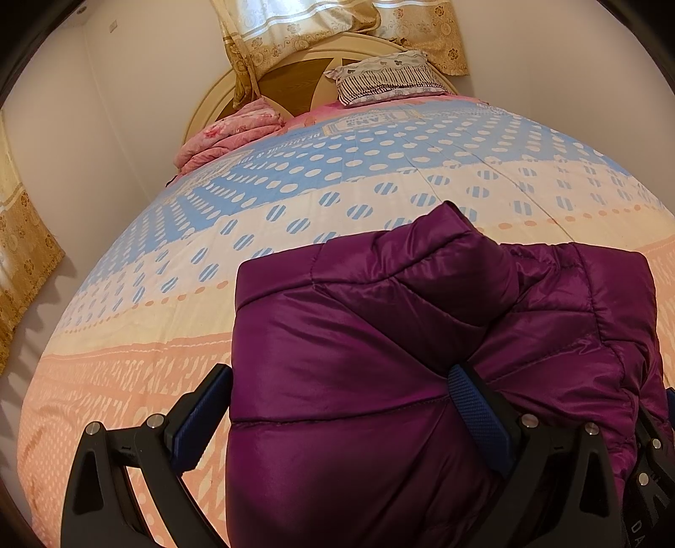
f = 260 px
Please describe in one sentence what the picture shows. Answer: The picture shows dark gripper fingers at a folded, shiny purple quilted item, with a bed covered in a patterned spread, a headboard and curtains behind it.
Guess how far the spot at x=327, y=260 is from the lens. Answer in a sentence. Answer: The spot at x=327, y=260 is at a depth of 8.7 centimetres.
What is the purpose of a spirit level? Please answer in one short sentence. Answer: A spirit level is used to check whether a surface is horizontal or vertical.
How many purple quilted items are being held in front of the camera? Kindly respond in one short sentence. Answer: There is one purple quilted item.
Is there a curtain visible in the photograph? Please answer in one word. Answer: Yes
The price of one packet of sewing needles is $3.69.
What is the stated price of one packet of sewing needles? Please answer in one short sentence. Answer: The stated price is $3.69.
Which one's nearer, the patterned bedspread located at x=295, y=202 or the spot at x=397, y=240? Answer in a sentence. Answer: Comparing the patterned bedspread located at x=295, y=202 and the spot at x=397, y=240, the smaller distance from the camera belongs to the spot at x=397, y=240.
